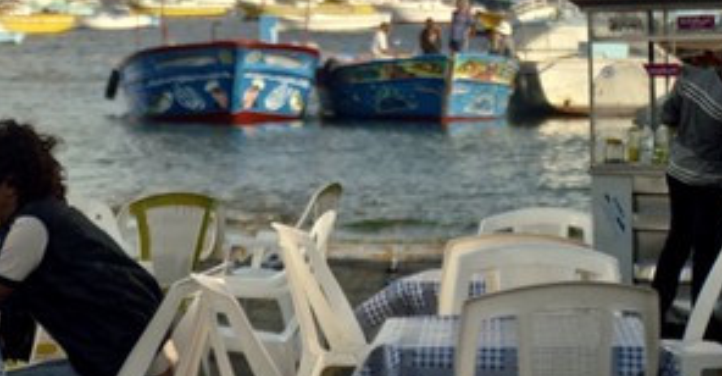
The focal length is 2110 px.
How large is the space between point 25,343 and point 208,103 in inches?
1416

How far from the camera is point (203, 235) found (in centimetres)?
843

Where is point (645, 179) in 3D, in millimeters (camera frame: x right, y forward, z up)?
(1300, 9816, 40)

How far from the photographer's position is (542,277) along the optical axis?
6.16 metres

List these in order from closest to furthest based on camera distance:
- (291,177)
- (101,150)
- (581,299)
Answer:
(581,299)
(291,177)
(101,150)

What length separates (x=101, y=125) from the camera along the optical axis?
4709 cm

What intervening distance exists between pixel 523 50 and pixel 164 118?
10.4m

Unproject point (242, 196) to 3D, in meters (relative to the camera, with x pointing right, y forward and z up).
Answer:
(-1.64, 29.28, -0.12)

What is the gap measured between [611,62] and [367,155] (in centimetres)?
2410

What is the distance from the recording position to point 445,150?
3877 cm

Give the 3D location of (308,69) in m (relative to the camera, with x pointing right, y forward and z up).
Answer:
(-1.06, 42.78, 2.39)

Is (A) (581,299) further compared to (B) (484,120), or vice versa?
(B) (484,120)

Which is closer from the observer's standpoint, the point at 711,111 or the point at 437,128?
the point at 711,111

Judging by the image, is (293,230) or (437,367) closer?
(437,367)

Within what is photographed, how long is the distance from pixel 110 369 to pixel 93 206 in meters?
4.39

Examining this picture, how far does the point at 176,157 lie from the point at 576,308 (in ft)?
106

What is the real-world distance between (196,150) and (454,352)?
3304 cm

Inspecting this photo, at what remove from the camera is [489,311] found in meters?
4.39

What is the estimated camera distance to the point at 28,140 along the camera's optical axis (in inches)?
199

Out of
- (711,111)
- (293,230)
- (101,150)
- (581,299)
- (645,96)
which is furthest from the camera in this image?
(101,150)

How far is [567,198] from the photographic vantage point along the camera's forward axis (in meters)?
31.0

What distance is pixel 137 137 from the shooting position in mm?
41903

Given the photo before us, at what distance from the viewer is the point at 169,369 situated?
514 cm
